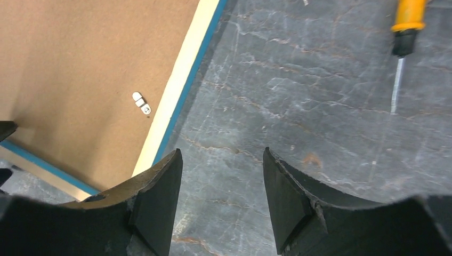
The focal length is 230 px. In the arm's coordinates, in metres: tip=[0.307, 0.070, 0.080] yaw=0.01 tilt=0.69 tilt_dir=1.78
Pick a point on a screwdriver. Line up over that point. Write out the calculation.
Screwdriver: pixel (409, 25)
Going straight down, the gripper lands at: (235, 130)
Offset right in the image ≈ 0.126 m
Offset up in the image ≈ 0.086 m
Image right, in the arm's axes = (cos(yaw), sin(yaw)) = (cos(0.01), sin(0.01)) = (1.000, 0.010)
Image up, in the arm's axes = (-sin(yaw), cos(yaw)) = (-0.010, 1.000)
Move = offset right × image right + offset up × image up = 0.126 × (1.000, 0.010) + 0.086 × (-0.010, 1.000) = (0.125, 0.087) m
New position = tip + move = (0.307, 0.070) + (0.125, 0.087) = (0.432, 0.157) m
Distance to move = √(0.125² + 0.087²) = 0.152 m
Lined up to begin with (within 0.02 m)? 0.152 ≥ 0.02, so no
